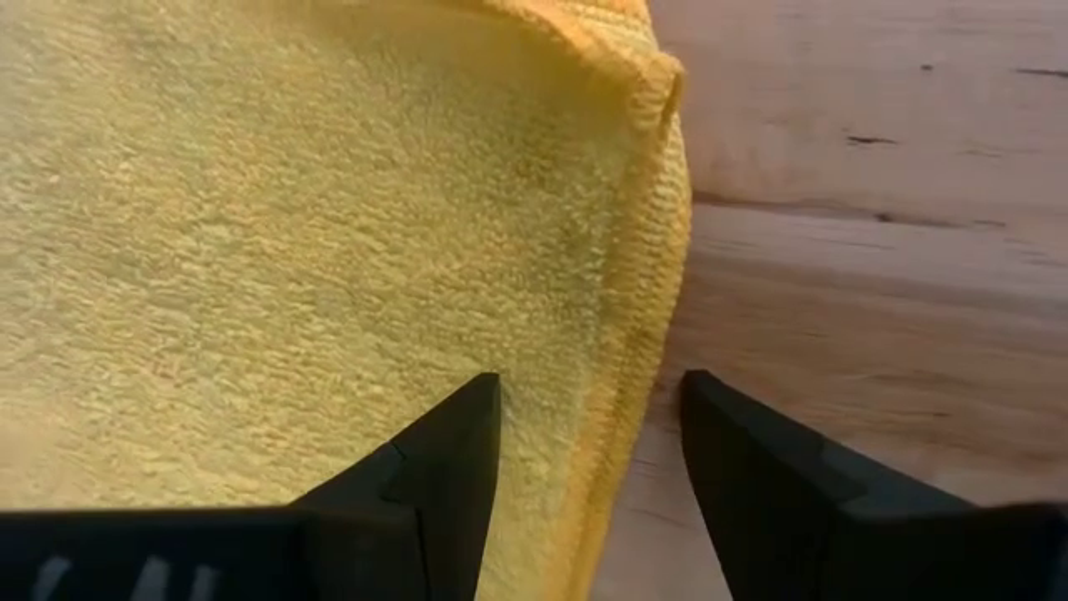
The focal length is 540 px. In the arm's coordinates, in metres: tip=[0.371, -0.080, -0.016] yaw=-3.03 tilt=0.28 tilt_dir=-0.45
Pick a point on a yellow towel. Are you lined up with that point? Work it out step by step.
Yellow towel: at (346, 201)
Where the gripper would land: (595, 394)
Offset right in the image ~ -0.049 m
Offset up in the image ~ 0.039 m
Image right, in the arm's axes = (cos(yaw), sin(yaw)) = (cos(-3.03), sin(-3.03)) = (-0.994, -0.111)
Image up, in the arm's axes = (-sin(yaw), cos(yaw)) = (0.111, -0.994)
Move = offset right * image right + offset up * image up = -0.049 * (-0.994, -0.111) + 0.039 * (0.111, -0.994) = (0.053, -0.033) m
New position = tip + move = (0.371, -0.080) + (0.053, -0.033) = (0.424, -0.113) m
Distance to move = sqrt(0.053**2 + (-0.033)**2) = 0.062 m
Lined up (within 0.02 m)? 0.062 >= 0.02, so no
